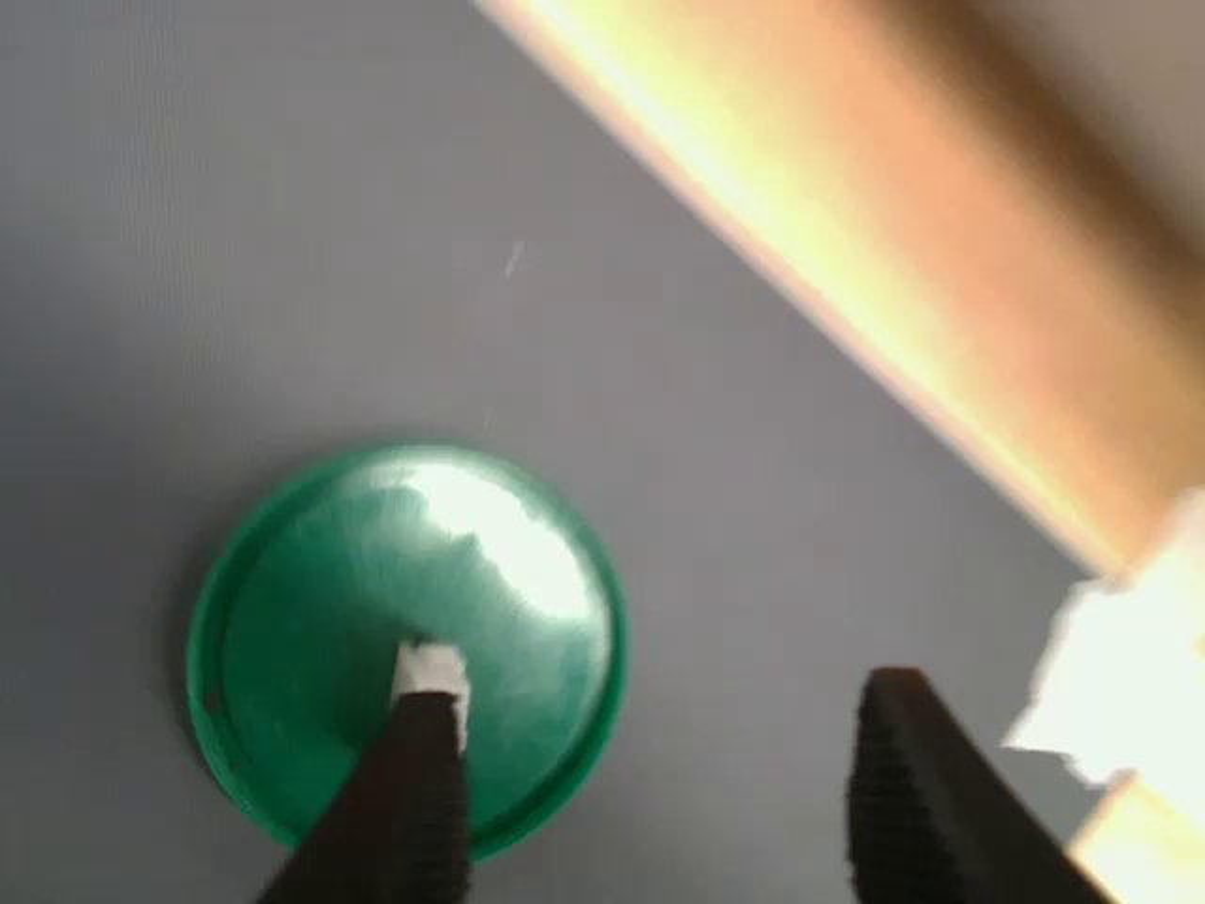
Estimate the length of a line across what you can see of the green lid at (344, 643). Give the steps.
Physical span ≈ 9.0 cm
Edge pixels: (191, 632), (621, 663)
Span in the image = √((621 − 191)² + (663 − 632)²) = 431 px
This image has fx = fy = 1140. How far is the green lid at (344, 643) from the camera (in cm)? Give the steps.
Depth = focal length × physical span / span in the image = 1140 × 9.0 / 431 = 23.8 cm
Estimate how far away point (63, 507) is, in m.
0.23
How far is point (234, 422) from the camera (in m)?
0.23
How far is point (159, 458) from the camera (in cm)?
22.9
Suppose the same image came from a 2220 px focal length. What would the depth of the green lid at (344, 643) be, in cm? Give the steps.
Depth = focal length × physical span / span in the image = 2220 × 9.0 / 431 = 46.4 cm
